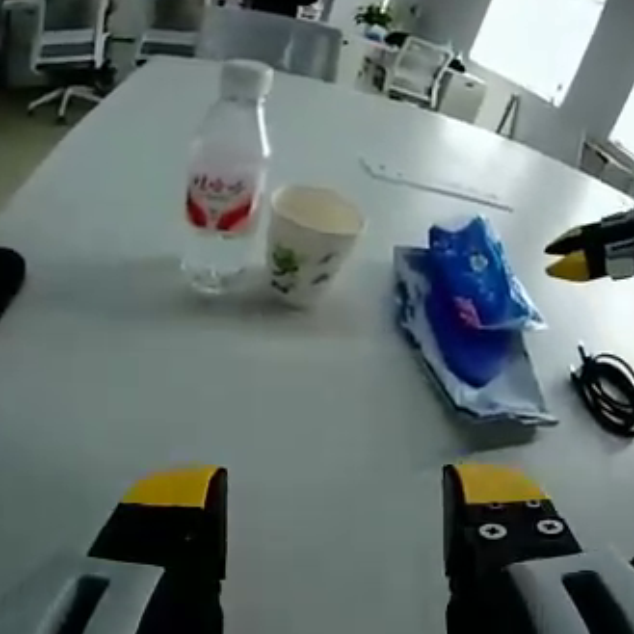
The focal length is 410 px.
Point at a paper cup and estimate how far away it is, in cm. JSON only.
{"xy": [299, 276], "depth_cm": 30.4}
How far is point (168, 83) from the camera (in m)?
0.696
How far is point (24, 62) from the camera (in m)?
2.022
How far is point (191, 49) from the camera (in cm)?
213.0
